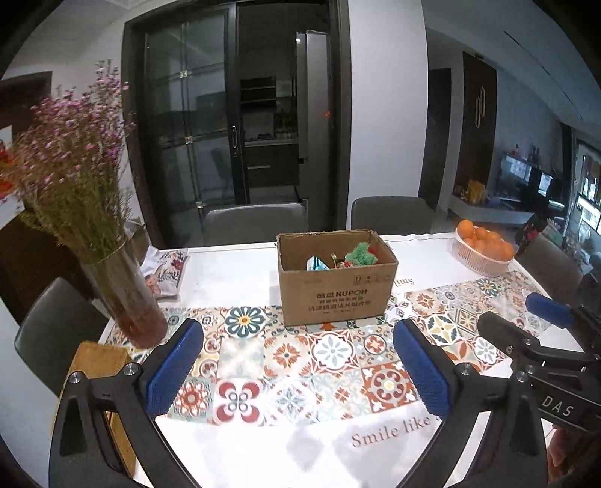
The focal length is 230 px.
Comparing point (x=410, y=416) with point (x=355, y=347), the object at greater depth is point (x=355, y=347).
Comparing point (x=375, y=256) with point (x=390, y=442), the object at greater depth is point (x=375, y=256).
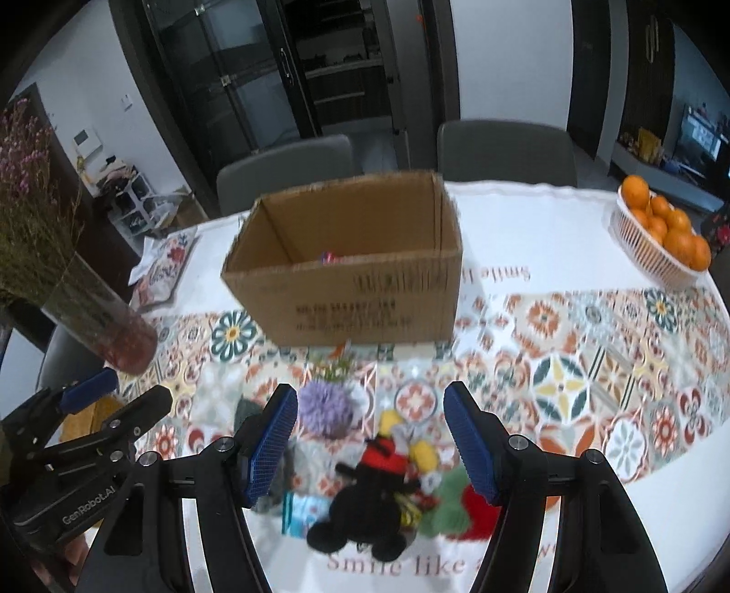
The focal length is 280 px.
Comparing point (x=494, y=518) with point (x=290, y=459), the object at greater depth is point (x=290, y=459).
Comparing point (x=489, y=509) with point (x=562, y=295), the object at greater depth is point (x=562, y=295).
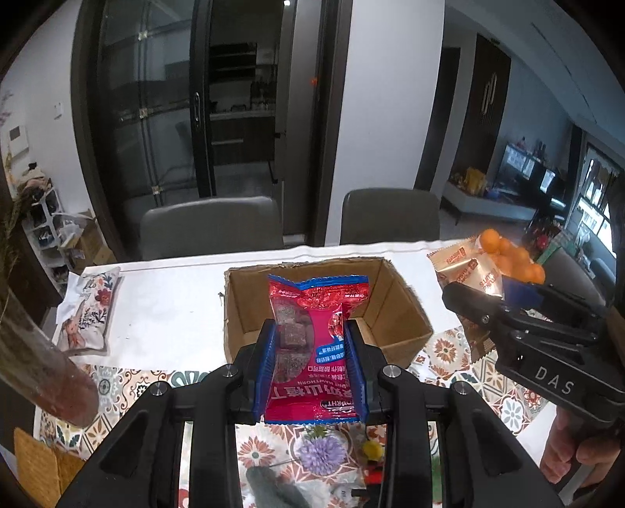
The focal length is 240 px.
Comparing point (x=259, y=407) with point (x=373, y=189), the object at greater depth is point (x=373, y=189).
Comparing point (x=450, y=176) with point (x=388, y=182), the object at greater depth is point (x=450, y=176).
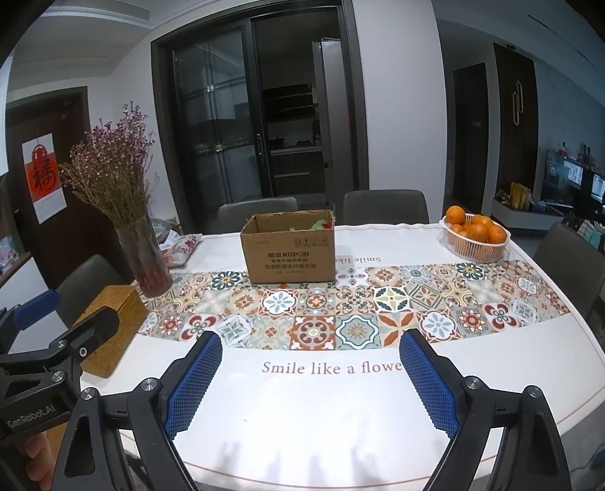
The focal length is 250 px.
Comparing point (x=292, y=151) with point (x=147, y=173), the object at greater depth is point (x=292, y=151).
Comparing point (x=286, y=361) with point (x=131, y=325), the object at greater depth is point (x=131, y=325).
